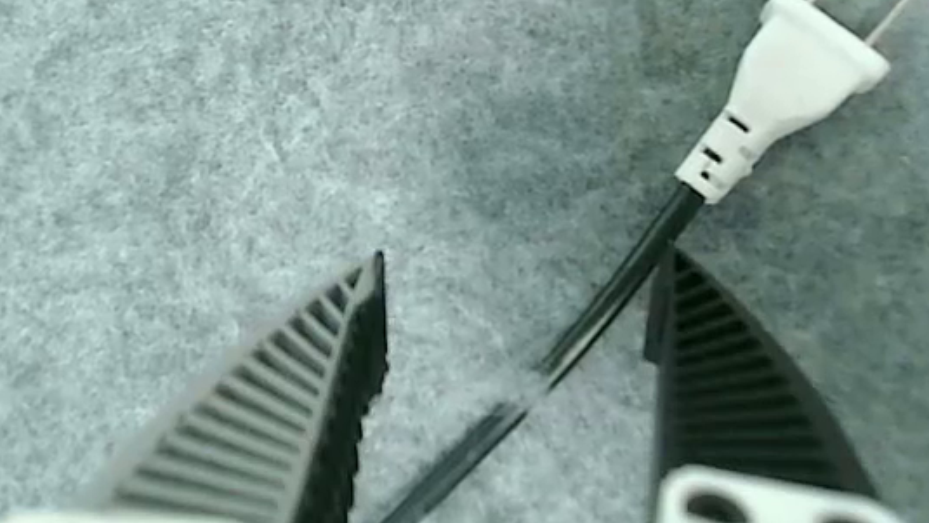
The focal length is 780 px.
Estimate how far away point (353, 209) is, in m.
0.165
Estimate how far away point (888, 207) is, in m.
0.147
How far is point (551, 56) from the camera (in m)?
0.160
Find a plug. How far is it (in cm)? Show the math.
Pixel: (804, 63)
Edges: (757, 31), (822, 119)
Size in the image = √((822 - 757)² + (119 - 31)²) = 109 px
Physical size ≈ 1.9 cm
Distance from the camera = focal length · physical size / size in the image = 780 · 1.9 / 109 = 13.6 cm
